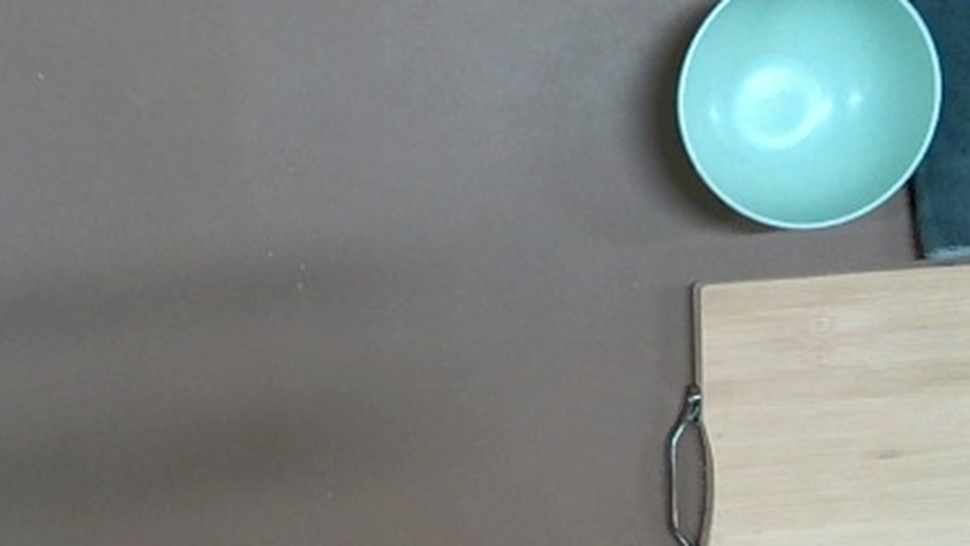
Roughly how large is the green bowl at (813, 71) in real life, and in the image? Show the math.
Actual size ≈ 13.2 cm
Edges: (713, 191), (904, 1)
Size in pixels = sqrt((904 - 713)^2 + (191 - 1)^2) = 269 px
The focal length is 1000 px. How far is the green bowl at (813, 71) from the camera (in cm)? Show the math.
Depth = focal length * actual size / size in pixels = 1000 * 13.2 / 269 = 49.1 cm
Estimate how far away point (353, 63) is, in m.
0.558
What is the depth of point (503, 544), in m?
0.596
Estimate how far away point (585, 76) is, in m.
0.557
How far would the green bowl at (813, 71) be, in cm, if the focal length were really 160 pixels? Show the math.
Depth = focal length * actual size / size in pixels = 160 * 13.2 / 269 = 7.9 cm
